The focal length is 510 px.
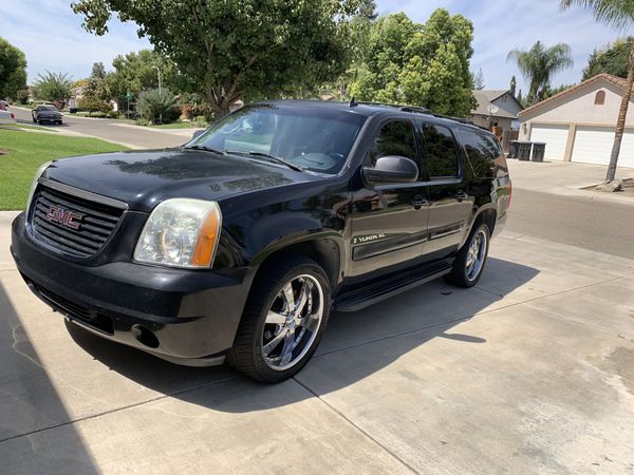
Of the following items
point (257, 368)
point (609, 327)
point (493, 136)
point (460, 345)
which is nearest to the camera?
point (257, 368)

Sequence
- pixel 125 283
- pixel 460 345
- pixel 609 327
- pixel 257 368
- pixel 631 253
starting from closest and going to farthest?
pixel 125 283 → pixel 257 368 → pixel 460 345 → pixel 609 327 → pixel 631 253

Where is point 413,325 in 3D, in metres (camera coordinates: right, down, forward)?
(0.88, 0.80, 4.69)

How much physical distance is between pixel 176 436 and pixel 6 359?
4.71ft

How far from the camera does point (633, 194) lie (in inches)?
726

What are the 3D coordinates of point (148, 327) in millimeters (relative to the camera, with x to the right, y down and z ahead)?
(-884, 474, 2697)

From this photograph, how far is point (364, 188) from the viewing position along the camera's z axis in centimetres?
385

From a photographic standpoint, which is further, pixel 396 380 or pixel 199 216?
pixel 396 380

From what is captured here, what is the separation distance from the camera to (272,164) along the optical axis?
3830 millimetres

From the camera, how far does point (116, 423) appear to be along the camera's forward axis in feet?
9.18

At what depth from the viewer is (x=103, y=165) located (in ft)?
11.2

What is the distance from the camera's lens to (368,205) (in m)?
3.89

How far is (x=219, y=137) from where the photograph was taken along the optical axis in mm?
4543

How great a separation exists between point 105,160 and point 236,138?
3.93 feet

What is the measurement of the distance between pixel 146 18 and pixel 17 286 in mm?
7970

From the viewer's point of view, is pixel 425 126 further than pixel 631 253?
No

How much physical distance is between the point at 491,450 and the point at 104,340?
106 inches

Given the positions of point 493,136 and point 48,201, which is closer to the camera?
point 48,201

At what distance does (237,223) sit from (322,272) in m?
0.83

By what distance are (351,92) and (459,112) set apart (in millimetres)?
8076

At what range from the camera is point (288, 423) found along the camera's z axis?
2.98 metres

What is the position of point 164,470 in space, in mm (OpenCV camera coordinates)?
(-739, 1128, 2490)

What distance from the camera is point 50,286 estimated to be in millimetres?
3020
